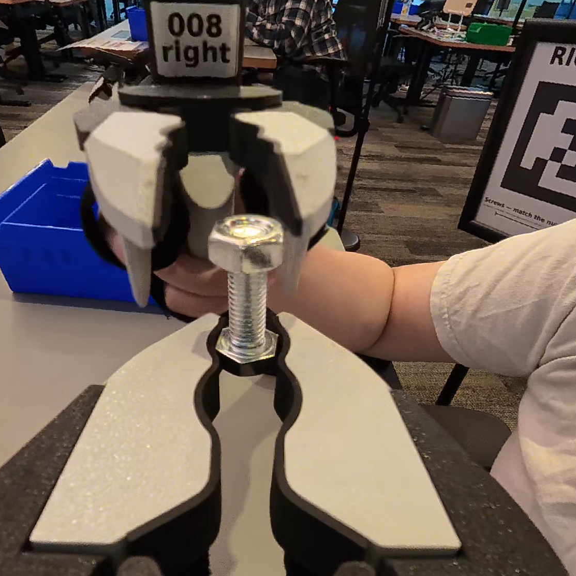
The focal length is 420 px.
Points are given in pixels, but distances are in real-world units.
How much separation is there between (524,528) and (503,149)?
0.78m

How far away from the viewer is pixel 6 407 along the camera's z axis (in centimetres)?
36.5

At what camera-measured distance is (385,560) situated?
5.9 centimetres

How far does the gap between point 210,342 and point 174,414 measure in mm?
29

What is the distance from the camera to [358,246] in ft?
7.38

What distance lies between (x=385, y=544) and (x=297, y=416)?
0.099 ft

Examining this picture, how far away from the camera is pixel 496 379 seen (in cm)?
158.5

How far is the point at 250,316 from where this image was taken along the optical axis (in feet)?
0.34

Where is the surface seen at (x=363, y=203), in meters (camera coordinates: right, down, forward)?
(0.460, -0.500, 2.816)

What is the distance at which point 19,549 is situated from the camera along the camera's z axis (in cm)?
5.3

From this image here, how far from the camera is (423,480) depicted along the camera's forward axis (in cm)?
7.2

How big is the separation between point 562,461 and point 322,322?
0.21 metres

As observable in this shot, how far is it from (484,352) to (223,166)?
0.28 metres

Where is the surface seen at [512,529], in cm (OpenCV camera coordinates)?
(3.6, 3.9, 6.5)

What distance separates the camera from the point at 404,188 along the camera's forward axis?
10.165 feet

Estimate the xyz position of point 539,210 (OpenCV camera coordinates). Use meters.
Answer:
(0.389, -0.111, 0.718)

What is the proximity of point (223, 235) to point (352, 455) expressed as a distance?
54mm

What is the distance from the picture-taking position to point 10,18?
14.218 feet
